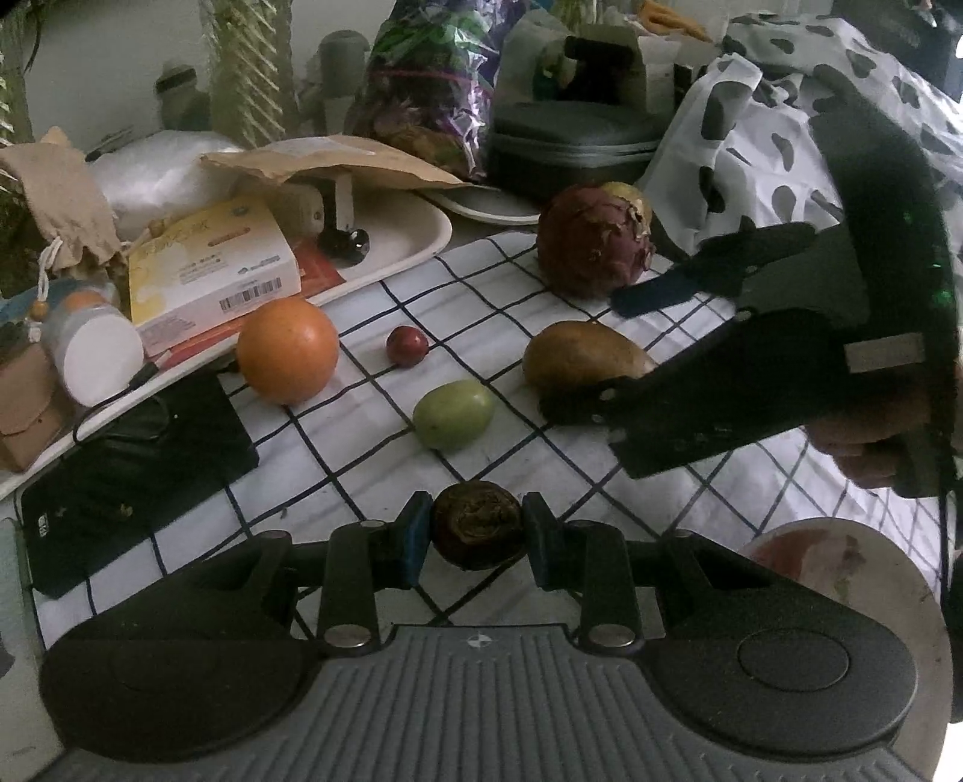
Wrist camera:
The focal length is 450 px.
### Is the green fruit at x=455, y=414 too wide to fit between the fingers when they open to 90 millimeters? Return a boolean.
false

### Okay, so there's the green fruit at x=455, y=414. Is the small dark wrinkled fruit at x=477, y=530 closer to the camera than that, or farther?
closer

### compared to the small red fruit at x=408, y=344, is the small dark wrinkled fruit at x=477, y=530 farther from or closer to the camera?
closer

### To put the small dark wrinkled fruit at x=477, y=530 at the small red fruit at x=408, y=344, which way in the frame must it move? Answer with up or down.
up

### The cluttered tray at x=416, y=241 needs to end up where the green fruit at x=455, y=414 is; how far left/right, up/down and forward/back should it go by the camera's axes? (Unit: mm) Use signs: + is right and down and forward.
[+35, +120, -111]

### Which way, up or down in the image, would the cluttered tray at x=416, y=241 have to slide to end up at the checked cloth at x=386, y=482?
down

